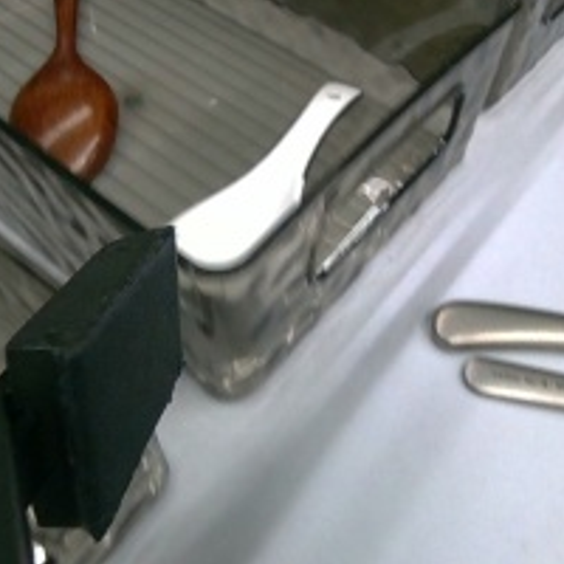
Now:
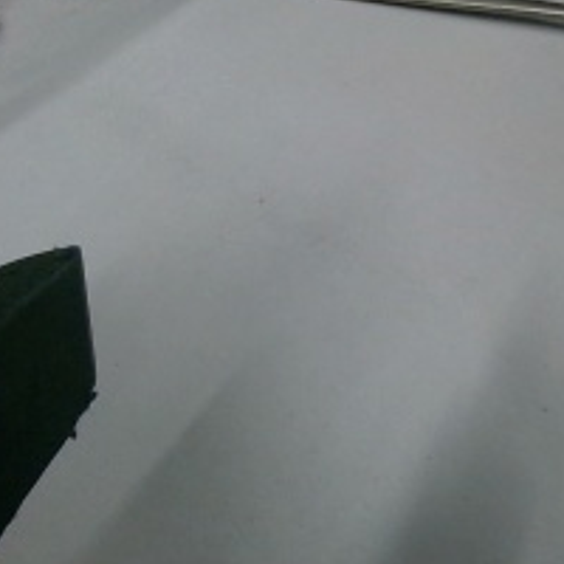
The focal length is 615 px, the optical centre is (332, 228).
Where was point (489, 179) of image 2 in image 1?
out of view
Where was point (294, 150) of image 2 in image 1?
out of view
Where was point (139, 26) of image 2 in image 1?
[306, 459]
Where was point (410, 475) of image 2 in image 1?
out of view
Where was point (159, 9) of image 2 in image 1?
[322, 429]
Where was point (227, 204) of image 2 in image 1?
out of view
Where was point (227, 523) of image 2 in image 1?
out of view
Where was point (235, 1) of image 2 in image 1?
[396, 409]
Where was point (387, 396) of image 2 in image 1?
out of view
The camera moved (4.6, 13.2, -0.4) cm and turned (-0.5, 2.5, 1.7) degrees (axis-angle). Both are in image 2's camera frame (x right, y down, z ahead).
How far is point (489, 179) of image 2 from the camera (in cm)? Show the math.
Match in image 1: out of view, so can't triangulate
Estimated depth: about 16.9 cm
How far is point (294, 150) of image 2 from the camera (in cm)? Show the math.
Match in image 1: out of view, so can't triangulate
Estimated depth: about 16.7 cm
